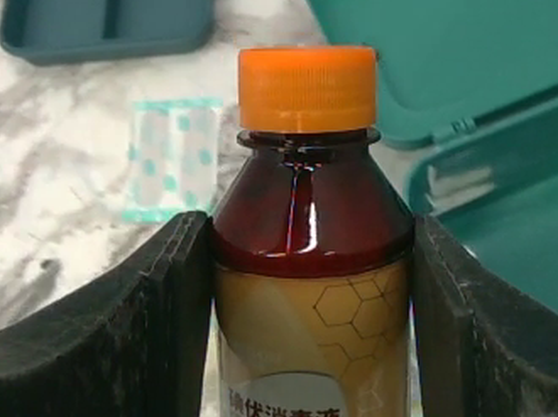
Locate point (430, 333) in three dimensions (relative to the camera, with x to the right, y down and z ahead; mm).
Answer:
(25, 21, 110)

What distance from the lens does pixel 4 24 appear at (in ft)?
1.59

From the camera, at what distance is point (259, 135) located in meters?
0.13

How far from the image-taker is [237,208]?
132mm

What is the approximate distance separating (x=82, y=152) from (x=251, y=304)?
0.37 meters

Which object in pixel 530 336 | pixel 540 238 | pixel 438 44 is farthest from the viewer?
pixel 540 238

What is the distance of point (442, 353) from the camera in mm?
98

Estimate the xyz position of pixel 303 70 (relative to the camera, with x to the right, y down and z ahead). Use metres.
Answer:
(0.005, -0.026, 0.121)

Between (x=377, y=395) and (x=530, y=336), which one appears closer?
(x=530, y=336)

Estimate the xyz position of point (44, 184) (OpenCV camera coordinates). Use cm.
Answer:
(-16.0, -1.7, 47.1)

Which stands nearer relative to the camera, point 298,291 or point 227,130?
point 298,291

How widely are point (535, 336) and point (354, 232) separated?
0.160 ft

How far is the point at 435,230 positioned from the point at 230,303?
4.3cm

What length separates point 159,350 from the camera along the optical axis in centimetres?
10.4

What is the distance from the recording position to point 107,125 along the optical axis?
47.4cm

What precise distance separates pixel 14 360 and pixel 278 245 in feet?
0.18

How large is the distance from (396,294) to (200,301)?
3.8 centimetres

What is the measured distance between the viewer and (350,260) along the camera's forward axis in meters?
0.12

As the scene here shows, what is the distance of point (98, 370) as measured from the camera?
79 millimetres

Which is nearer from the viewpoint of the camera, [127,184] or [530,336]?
[530,336]

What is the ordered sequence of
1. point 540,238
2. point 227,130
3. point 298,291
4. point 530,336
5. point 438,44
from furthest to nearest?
1. point 227,130
2. point 540,238
3. point 438,44
4. point 298,291
5. point 530,336

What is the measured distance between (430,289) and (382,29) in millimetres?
287

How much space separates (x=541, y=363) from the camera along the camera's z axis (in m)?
0.07
